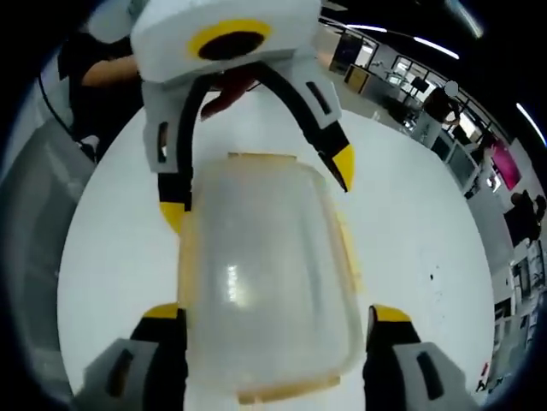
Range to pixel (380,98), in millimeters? Approximately 3037mm.
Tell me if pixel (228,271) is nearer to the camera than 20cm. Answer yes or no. yes
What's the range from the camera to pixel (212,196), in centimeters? The camera is 17.0cm from pixel (212,196).
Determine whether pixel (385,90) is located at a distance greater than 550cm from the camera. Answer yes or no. no
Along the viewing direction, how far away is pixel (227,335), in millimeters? 112mm, roughly.
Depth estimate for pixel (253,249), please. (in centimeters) Maybe 15.1cm.
